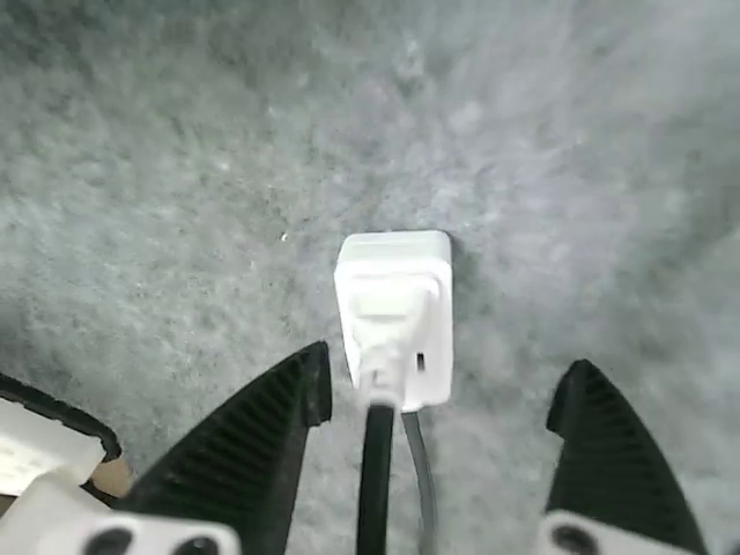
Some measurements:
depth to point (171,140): 13.8 centimetres.
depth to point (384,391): 11.1 centimetres.
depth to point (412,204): 13.9 centimetres.
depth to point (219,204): 14.7 centimetres.
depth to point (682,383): 16.0 centimetres.
